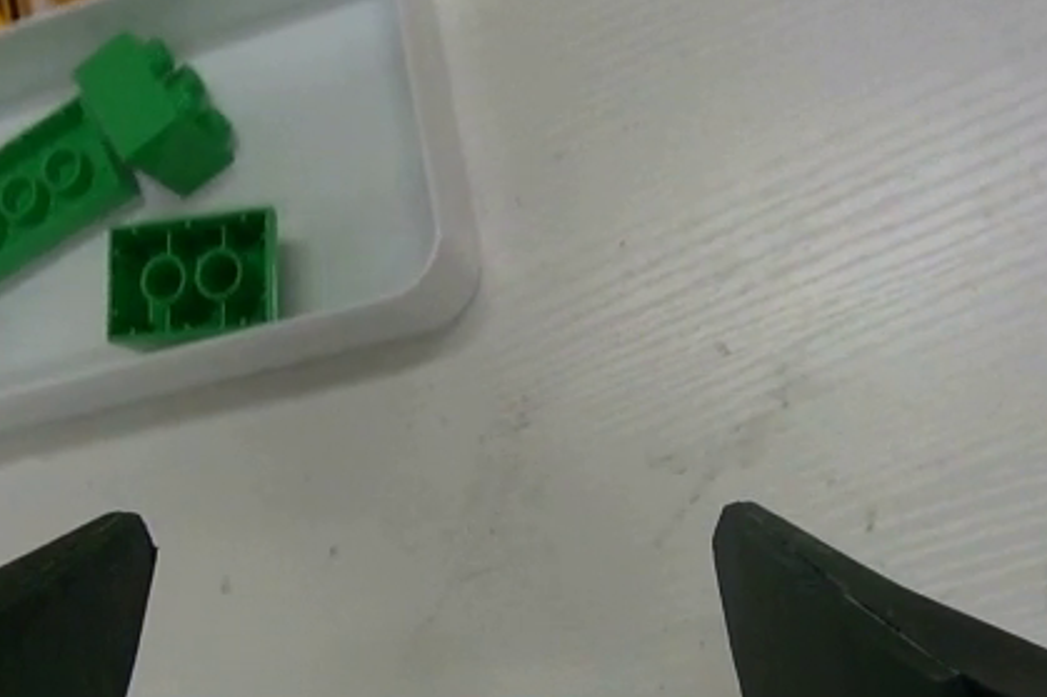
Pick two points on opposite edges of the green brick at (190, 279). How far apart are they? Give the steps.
Physical size ≈ 4.5 cm
Endpoints: (110, 290), (276, 269)
Size in pixels = √((276 − 110)² + (290 − 269)²) = 167 px
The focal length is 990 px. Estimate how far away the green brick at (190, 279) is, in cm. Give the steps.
Distance = focal length × physical size / size in pixels = 990 × 4.5 / 167 = 26.7 cm
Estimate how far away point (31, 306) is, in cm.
29.4
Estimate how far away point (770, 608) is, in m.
0.123
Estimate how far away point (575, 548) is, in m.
0.247
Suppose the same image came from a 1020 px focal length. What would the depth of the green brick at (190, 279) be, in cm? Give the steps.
Distance = focal length × physical size / size in pixels = 1020 × 4.5 / 167 = 27.5 cm
